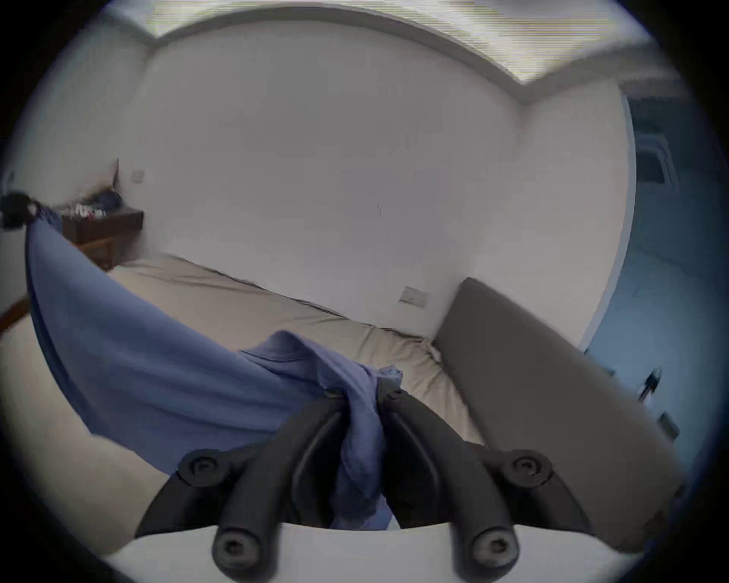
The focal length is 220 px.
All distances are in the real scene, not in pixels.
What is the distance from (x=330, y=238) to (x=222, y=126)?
3.246 feet

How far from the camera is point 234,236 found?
107.7 centimetres

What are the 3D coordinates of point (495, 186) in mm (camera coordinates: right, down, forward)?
(811, -652, 1072)

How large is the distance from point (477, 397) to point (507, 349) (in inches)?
9.81

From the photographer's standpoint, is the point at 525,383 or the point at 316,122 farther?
the point at 316,122

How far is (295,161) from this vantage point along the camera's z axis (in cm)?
97.1

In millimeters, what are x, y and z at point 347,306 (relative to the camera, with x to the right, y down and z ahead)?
(-100, 88, 1277)

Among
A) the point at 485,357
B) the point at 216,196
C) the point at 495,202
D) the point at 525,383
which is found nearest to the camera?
the point at 525,383

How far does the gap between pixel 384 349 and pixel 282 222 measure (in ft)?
2.84

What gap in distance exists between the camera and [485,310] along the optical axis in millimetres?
966

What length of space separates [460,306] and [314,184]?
1062 millimetres

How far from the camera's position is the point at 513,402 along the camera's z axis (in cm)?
60.8

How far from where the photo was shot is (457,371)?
3.292 feet

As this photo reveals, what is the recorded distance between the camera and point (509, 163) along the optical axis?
1017 millimetres

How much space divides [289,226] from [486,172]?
1.20 m

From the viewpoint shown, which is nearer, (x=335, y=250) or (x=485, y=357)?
(x=485, y=357)

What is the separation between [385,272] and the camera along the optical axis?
1219mm

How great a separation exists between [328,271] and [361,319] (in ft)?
1.17

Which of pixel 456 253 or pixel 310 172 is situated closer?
pixel 310 172

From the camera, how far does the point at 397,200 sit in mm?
1083

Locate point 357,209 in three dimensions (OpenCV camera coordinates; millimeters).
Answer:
(-39, -437, 1087)

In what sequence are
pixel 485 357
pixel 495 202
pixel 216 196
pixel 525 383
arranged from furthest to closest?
pixel 495 202 → pixel 216 196 → pixel 485 357 → pixel 525 383

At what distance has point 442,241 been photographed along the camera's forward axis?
1.18m
